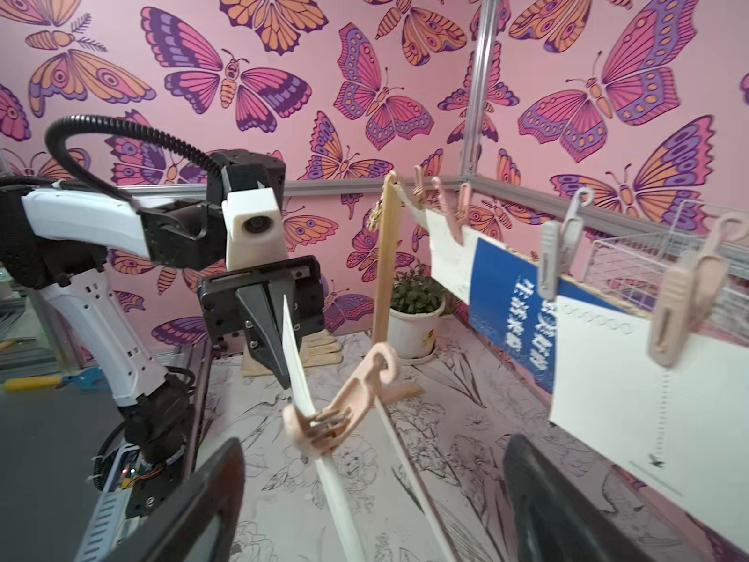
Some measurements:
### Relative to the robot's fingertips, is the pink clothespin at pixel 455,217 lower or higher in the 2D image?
Higher

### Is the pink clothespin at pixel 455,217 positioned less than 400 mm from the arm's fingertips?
Yes

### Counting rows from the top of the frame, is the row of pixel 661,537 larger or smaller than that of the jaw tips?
Larger

